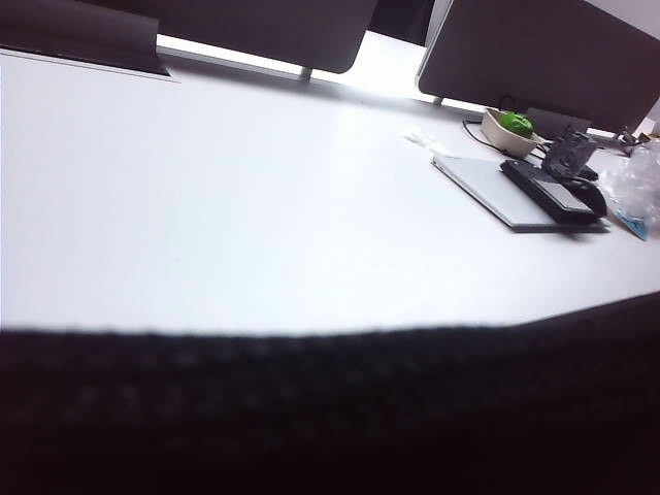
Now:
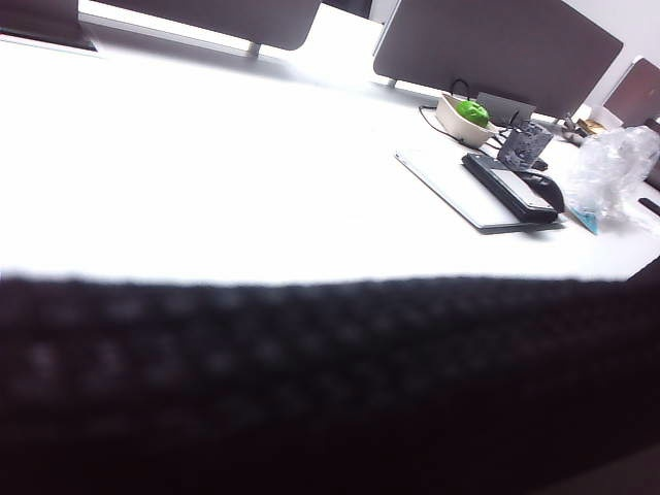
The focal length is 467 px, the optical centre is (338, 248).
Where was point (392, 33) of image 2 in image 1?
[436, 54]
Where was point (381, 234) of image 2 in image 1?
[409, 227]
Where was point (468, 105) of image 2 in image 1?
[512, 118]
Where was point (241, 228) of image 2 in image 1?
[281, 215]
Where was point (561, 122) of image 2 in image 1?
[621, 137]
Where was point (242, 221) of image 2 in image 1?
[283, 209]
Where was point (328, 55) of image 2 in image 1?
[377, 77]
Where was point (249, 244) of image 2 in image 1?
[286, 227]
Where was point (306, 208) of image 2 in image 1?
[341, 203]
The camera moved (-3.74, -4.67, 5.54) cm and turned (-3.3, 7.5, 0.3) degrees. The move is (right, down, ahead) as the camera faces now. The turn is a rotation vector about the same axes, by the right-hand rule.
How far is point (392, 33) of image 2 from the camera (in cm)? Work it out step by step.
In image 1: (436, 54)
Lens distortion: small
Without the rotation = (436, 54) rotated by (3.3, -7.5, -0.3) degrees = (374, 25)
Parallax in x = 374 − 392 = -18 px
Pixels from centre = 374 − 338 = 36 px
Depth = (focal length × move right − pixels from centre × move ahead) / parallax = (467 × (-3.74) − 36 × 5.54) / (-18) = (-1746.58 − 199.44) / (-18) = -1946.02 / (-18) = 108.1 cm
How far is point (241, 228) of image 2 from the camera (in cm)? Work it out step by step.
In image 1: (281, 215)
Lens distortion: small
Without the rotation = (281, 215) rotated by (3.3, -7.5, -0.3) degrees = (217, 187)
Parallax in y = 187 − 228 = -41 px
Pixels from centre = 187 − 248 = -61 px
Depth = (focal length × move down − pixels from centre × move ahead) / parallax = (467 × (-4.67) − (-61) × 5.54) / (-41) = (-2180.89 − (-337.94)) / (-41) = -1842.95 / (-41) = 45.0 cm
